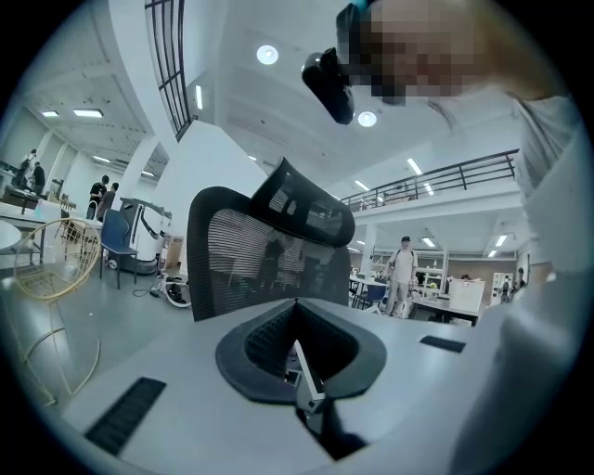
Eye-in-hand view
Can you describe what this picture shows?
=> A fisheye view of a bright, open indoor workspace shows a black mesh chair up close, with people, tables, other seats and a railed upper level in the background.
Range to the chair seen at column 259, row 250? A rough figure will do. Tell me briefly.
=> Estimated at 29 cm.
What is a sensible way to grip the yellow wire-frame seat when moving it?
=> Hold its rigid frame firmly
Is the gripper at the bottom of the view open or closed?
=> The gripper looks closed, with its dark jaws meeting at the tip.
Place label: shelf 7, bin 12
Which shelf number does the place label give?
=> Shelf 7
